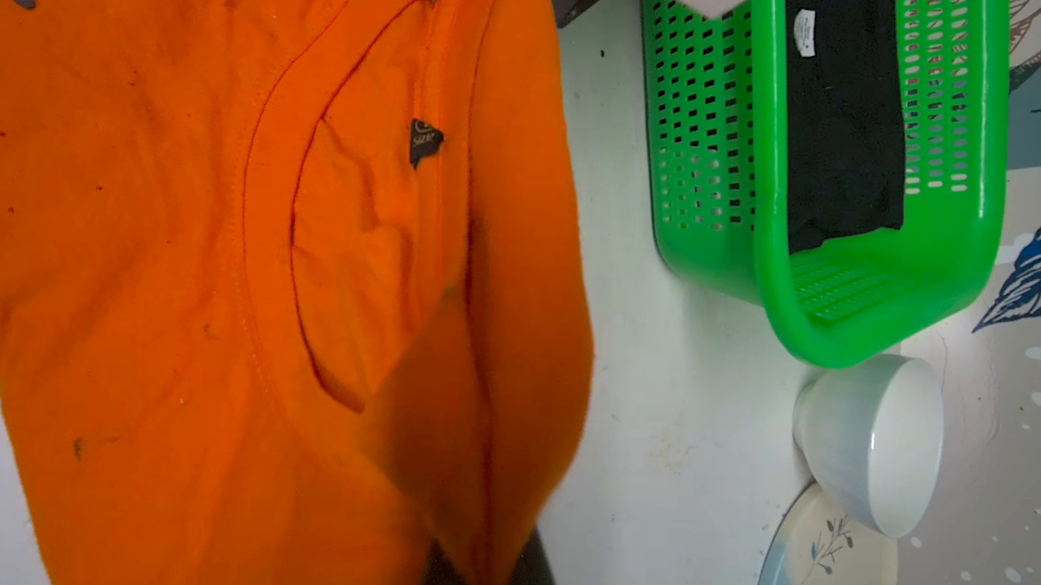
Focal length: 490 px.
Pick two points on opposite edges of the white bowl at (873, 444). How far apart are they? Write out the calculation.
Actual size ≈ 11.5 cm
Edges: (793, 429), (941, 453)
Size in pixels = √((941 - 793)² + (453 - 429)²) = 150 px
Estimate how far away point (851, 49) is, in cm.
33.6
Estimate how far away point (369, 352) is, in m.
0.185
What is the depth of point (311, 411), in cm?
18.0
